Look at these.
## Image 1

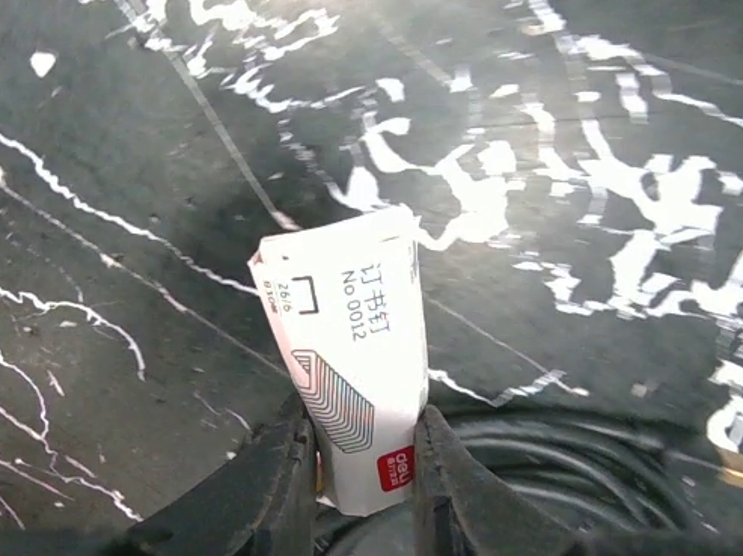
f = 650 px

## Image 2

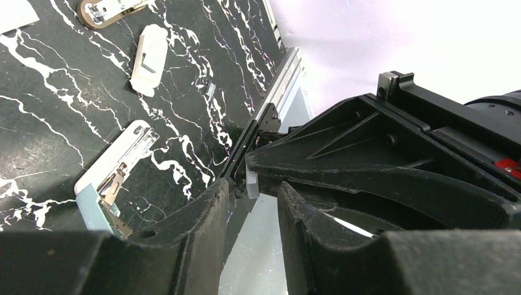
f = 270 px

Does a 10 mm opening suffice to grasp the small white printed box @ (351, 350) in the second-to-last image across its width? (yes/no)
No.
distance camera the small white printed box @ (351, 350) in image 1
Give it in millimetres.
121
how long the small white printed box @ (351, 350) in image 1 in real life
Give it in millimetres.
57
